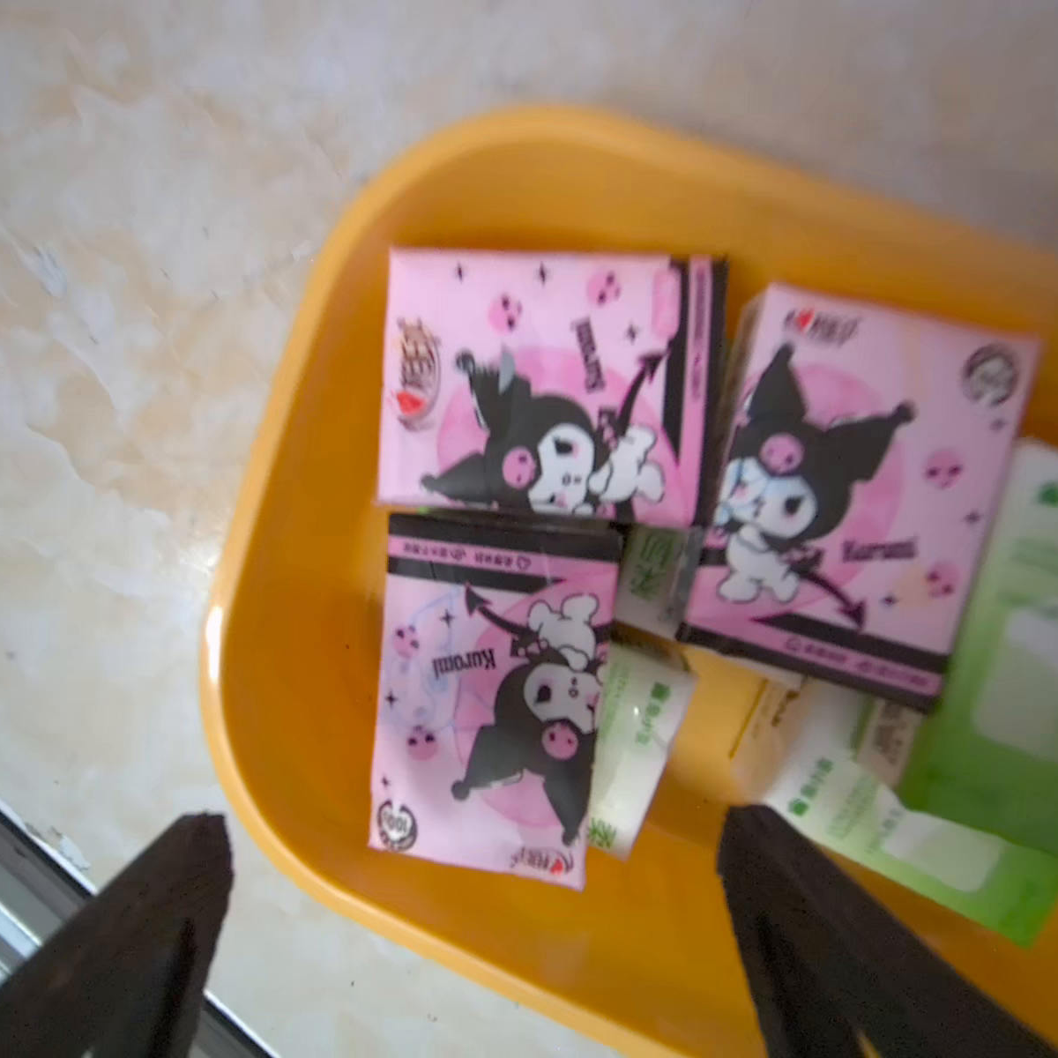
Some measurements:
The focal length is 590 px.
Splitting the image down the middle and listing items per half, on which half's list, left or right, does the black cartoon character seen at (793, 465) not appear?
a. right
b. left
b
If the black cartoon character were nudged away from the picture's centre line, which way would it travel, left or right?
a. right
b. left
a
